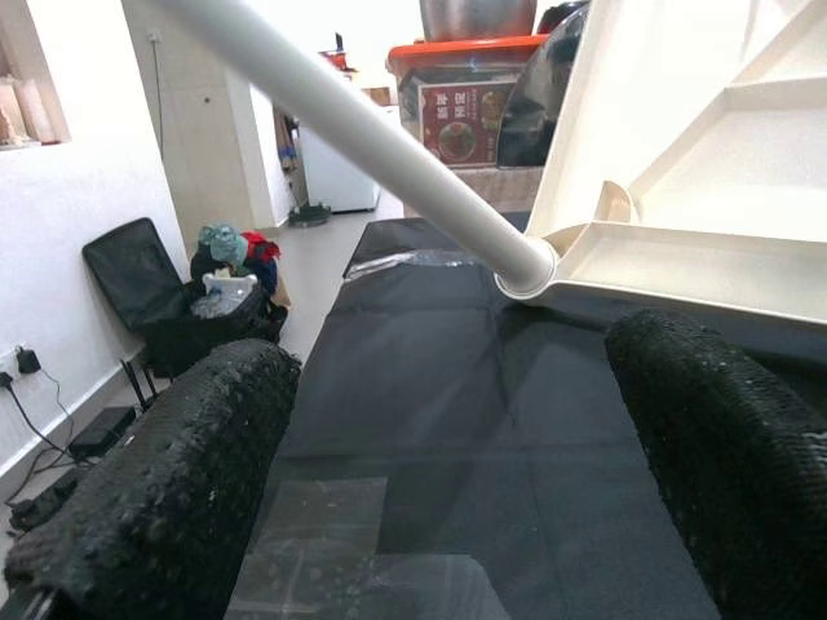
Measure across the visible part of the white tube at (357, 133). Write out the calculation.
True span ≈ 3.3 cm
Edges: (341, 153), (378, 108)
Span in pixels = √((378 − 341)² + (153 − 108)²) = 58 px
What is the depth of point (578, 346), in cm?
37.7
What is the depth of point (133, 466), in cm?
6.1
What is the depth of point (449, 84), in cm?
114.2
